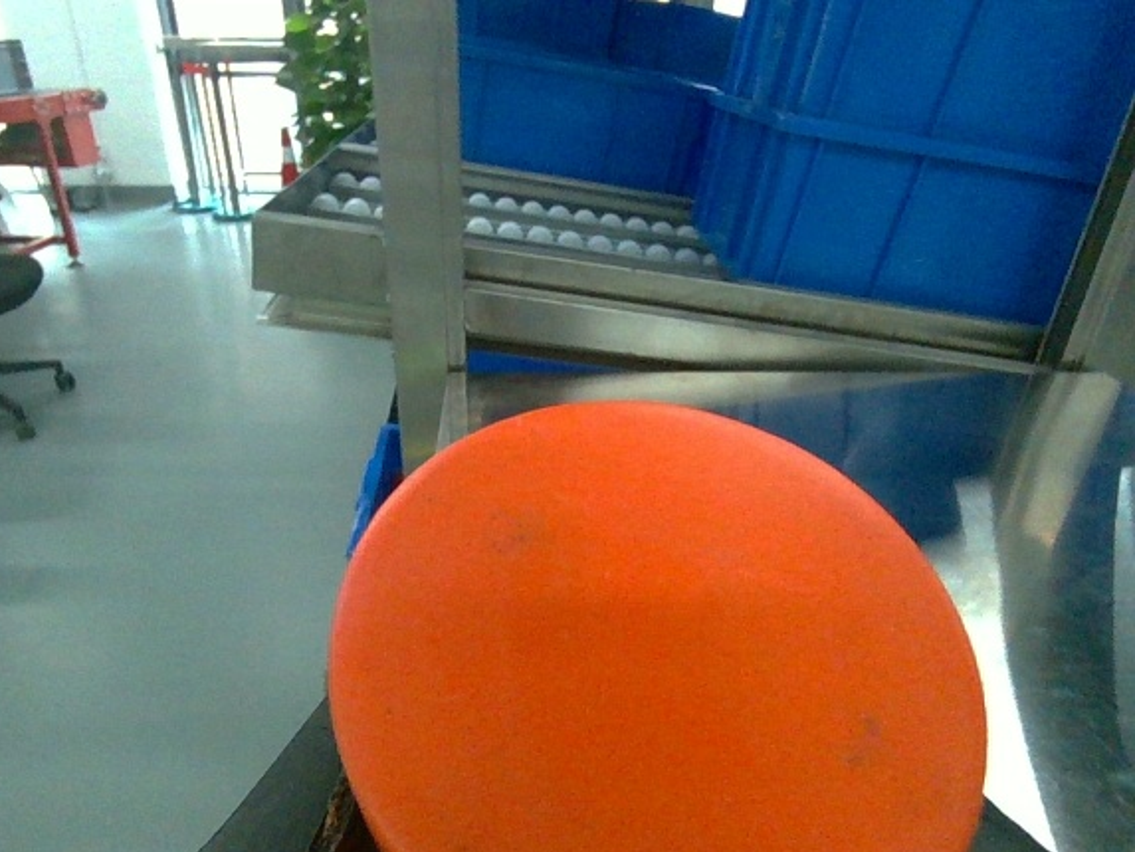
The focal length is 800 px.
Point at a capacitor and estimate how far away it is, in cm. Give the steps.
Position in the image: (660, 674)
Edge pixels: (329, 676), (979, 676)
Apparent size = 979 − 329 = 650 px
Real size ≈ 5.3 cm
Depth = focal length × real size / apparent size = 800 × 5.3 / 650 = 6.5 cm
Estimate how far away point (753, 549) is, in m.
0.065
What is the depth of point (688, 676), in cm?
6.3
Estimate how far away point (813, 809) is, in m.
0.060
